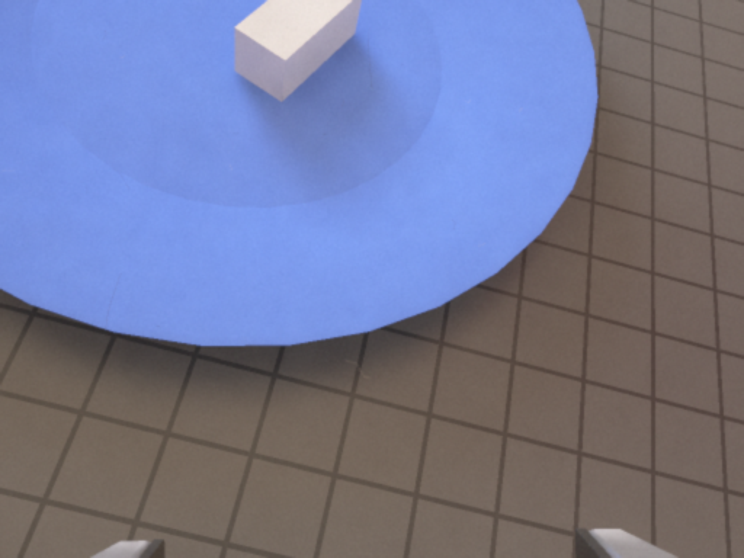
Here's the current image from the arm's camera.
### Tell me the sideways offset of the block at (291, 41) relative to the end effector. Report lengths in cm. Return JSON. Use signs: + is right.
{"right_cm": -3}

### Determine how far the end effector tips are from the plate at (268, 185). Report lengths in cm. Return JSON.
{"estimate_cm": 13}

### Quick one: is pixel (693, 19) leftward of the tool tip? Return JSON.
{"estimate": false}

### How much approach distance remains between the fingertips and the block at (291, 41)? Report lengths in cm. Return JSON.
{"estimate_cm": 10}

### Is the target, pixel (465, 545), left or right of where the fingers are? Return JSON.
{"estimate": "right"}

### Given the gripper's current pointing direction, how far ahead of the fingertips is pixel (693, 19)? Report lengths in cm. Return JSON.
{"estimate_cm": 18}

